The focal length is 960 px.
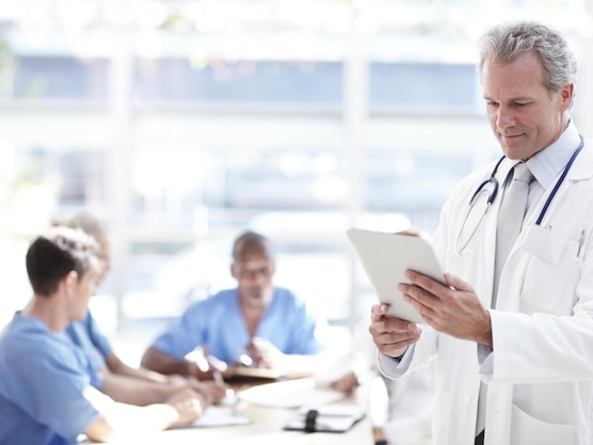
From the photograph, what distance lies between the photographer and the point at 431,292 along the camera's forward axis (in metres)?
1.85

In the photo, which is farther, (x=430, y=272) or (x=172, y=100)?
(x=172, y=100)

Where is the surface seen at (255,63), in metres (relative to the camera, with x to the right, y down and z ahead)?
(-0.26, -1.02, 6.18)

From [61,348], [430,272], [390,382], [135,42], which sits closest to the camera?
[430,272]

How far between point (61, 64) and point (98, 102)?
344 millimetres

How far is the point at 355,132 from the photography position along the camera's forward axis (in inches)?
243

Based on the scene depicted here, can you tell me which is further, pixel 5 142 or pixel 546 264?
pixel 5 142

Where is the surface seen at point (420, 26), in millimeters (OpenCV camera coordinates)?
(778, -1229, 5996)

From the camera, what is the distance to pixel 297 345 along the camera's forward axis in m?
4.45

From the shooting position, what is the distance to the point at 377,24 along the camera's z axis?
5.88 meters

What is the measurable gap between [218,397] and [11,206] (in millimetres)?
3084

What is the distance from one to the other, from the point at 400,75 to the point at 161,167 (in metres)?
1.67

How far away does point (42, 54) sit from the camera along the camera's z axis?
6.20 m

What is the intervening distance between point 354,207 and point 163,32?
5.47 feet

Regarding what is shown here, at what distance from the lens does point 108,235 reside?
4.16m

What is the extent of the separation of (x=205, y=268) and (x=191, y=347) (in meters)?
1.79

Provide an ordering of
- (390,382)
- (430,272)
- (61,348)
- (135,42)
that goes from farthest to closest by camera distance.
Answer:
1. (135,42)
2. (390,382)
3. (61,348)
4. (430,272)

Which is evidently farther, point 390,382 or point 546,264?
point 390,382

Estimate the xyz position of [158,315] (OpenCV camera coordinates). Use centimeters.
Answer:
(-91, 61, 629)

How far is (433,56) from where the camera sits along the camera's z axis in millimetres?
6163

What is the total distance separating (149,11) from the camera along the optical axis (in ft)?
20.0

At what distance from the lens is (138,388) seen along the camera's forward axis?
12.0 ft

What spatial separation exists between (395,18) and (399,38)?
0.14m
